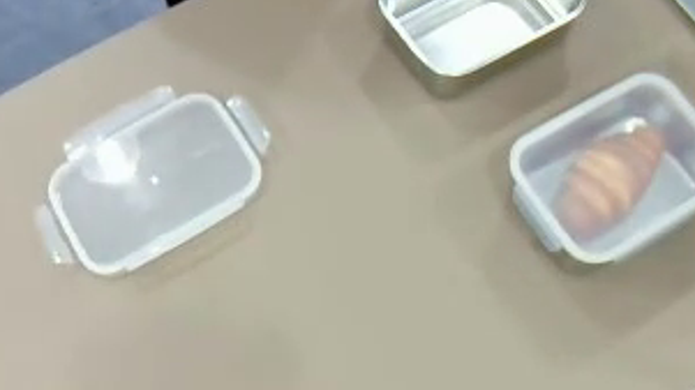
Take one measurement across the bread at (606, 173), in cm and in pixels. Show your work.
Actual size ≈ 6.5 cm
Edge pixels: (585, 152), (635, 202)
Apparent size = √((635 - 585)² + (202 - 152)²) = 71 px
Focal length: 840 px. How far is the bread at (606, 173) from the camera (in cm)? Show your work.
Distance = focal length · actual size / apparent size = 840 · 6.5 / 71 = 76.9 cm
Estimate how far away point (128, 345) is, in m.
0.719
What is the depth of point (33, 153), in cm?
78.6
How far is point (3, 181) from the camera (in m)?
0.777
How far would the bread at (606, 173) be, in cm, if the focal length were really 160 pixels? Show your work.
Distance = focal length · actual size / apparent size = 160 · 6.5 / 71 = 14.6 cm
